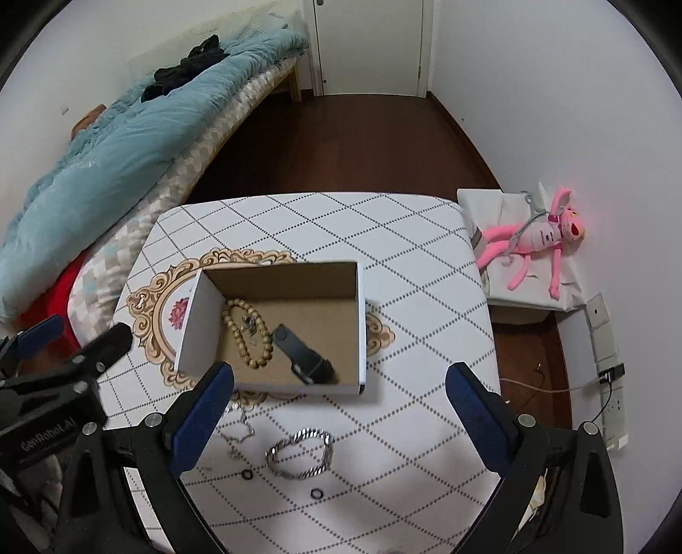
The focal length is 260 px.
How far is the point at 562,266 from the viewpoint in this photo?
1.825ft

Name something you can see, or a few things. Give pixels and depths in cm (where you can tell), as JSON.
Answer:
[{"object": "thin silver necklace", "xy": [239, 426]}, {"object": "wooden bead bracelet", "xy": [252, 337]}, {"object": "table", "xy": [299, 222], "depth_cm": 38.9}, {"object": "black band", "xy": [305, 356]}, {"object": "pink plush toy", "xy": [537, 239], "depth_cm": 58.4}, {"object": "silver chain bracelet", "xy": [301, 454]}]

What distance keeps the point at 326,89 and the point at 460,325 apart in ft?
7.298

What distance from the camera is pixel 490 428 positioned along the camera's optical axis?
0.218 ft

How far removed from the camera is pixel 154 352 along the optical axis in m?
0.292

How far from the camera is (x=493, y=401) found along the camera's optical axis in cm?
7.4

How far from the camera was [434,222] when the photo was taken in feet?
1.235

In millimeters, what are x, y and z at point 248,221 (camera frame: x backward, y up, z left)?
(-398, 109, 146)

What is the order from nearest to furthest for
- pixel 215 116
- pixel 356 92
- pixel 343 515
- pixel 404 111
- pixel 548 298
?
pixel 343 515 → pixel 548 298 → pixel 215 116 → pixel 404 111 → pixel 356 92

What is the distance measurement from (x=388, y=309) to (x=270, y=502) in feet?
0.863

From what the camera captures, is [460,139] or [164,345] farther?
[460,139]

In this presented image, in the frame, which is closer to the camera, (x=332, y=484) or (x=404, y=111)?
(x=332, y=484)

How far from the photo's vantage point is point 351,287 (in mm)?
298

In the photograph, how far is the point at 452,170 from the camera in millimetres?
1160

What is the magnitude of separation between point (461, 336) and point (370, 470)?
7.24 inches

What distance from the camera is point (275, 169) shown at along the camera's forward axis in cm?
121.0

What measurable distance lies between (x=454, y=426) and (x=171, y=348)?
360 mm

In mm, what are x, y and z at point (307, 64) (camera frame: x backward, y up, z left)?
(-1491, 1761, 244)
